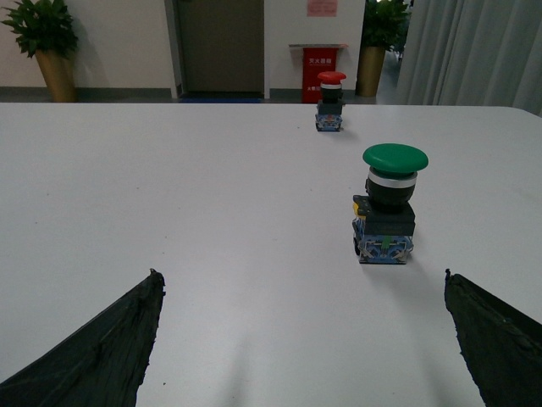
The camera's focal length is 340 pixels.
Input: Suppose scene points in front of the lens get negative z values. Which object's z is the minimum of the two, the red-topped button at (330, 76) or the green button at (394, 160)?
Output: the red-topped button
Input: Is it correct to say that the red-topped button at (330, 76) sits nearer to the camera than the green button at (394, 160)?
Output: no
Input: Which way should the green button at (394, 160) slide to get farther from the centre of the photo, right or left?
Output: right
